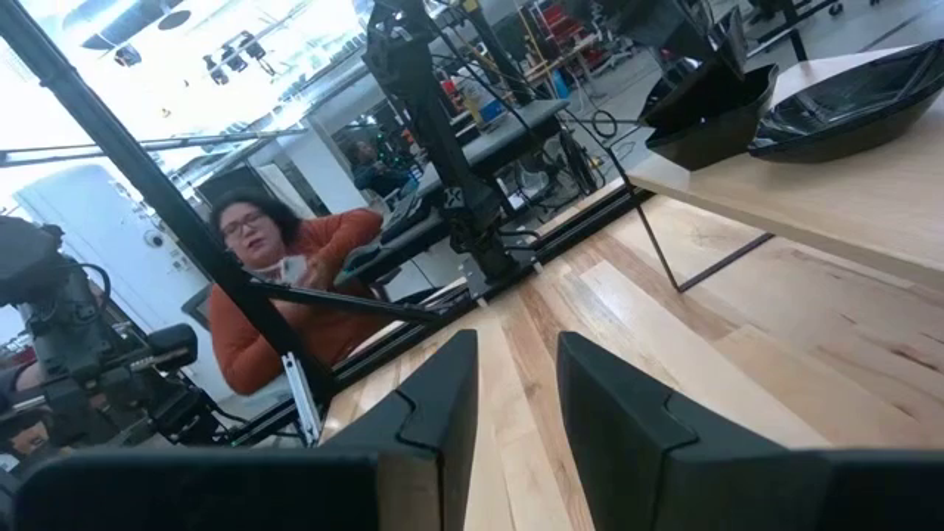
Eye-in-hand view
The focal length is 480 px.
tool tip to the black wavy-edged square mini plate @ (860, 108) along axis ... 18.7 centimeters
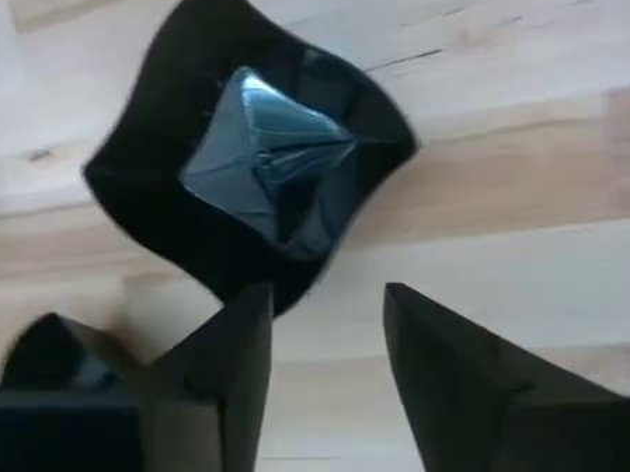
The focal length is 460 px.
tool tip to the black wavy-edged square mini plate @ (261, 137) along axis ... 7.5 centimeters
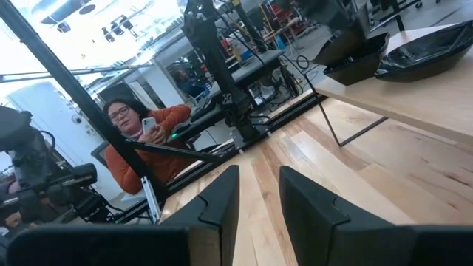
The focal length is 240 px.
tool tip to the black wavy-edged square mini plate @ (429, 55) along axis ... 18.7 centimeters
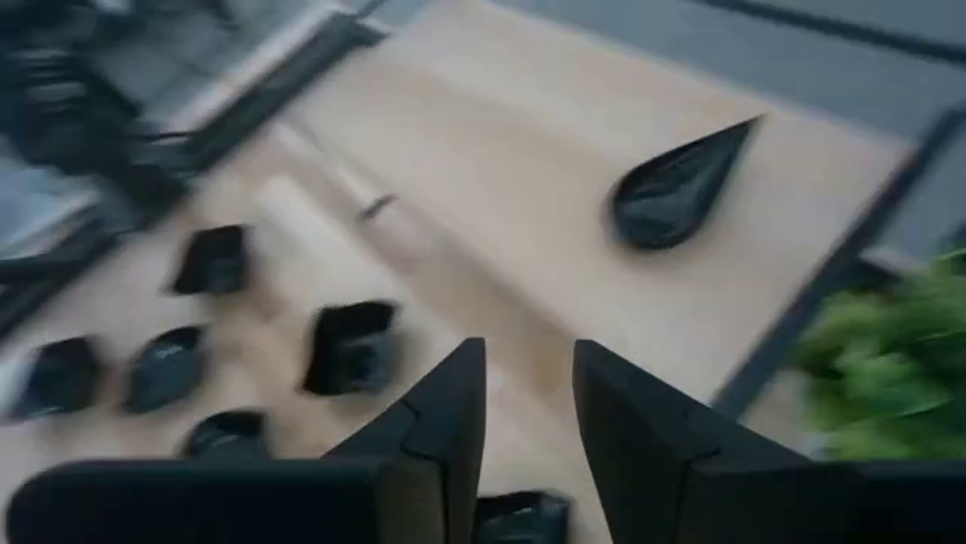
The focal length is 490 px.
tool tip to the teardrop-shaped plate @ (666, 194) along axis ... 16.5 centimeters
